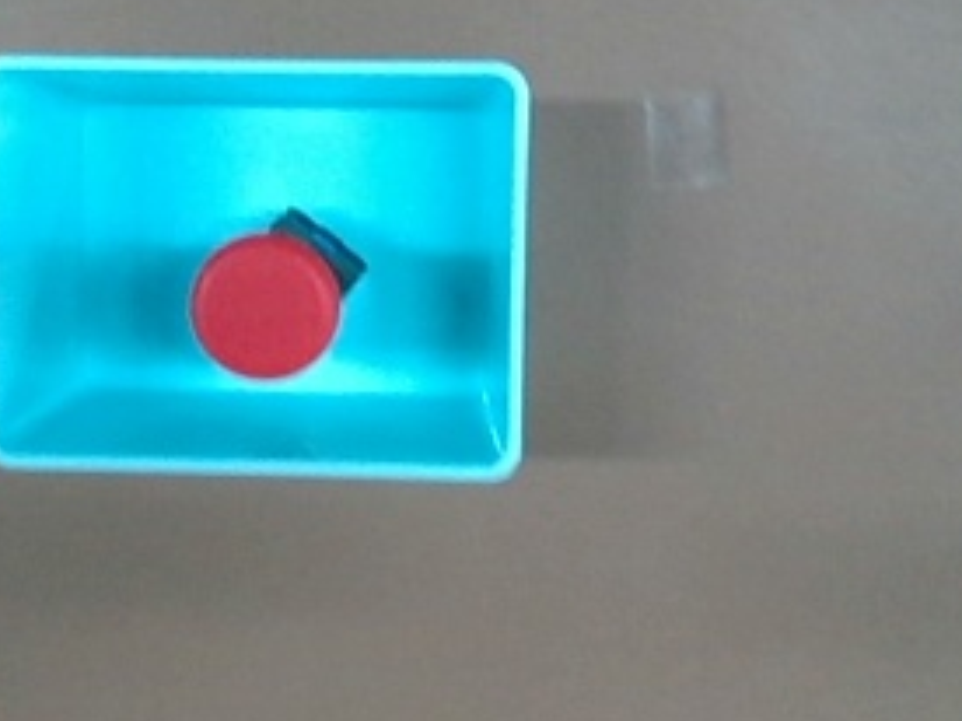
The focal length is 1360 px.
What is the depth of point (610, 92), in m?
0.415
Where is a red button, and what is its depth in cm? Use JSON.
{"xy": [264, 309], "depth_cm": 35.2}
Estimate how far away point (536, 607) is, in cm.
43.9
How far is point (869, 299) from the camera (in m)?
0.421
